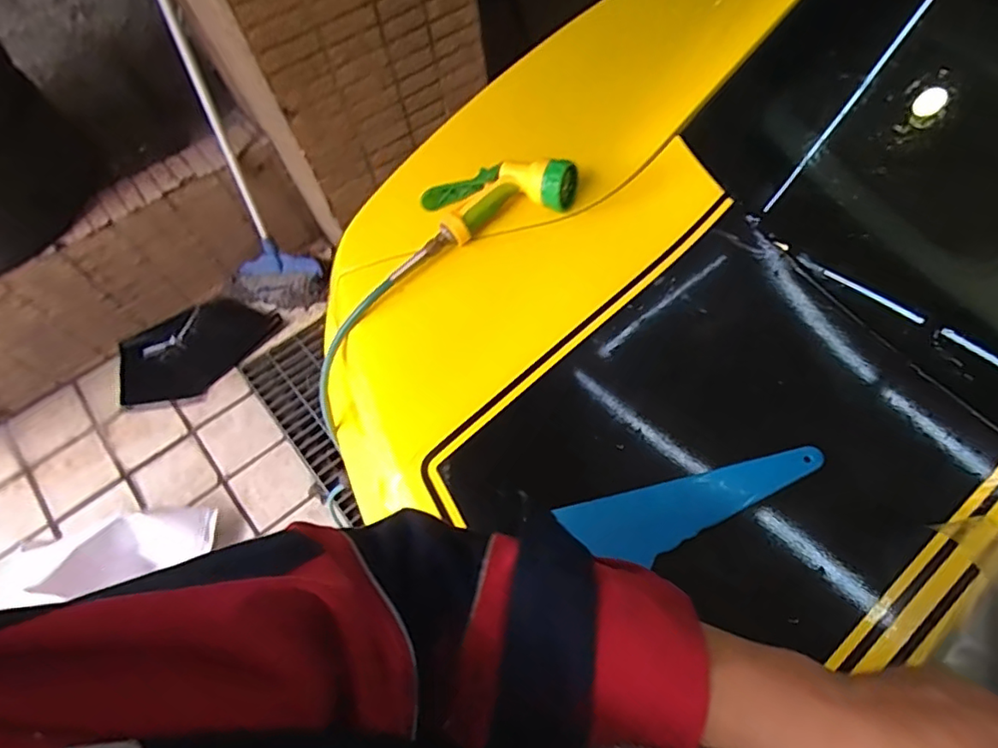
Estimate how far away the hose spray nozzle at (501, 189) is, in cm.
68.7
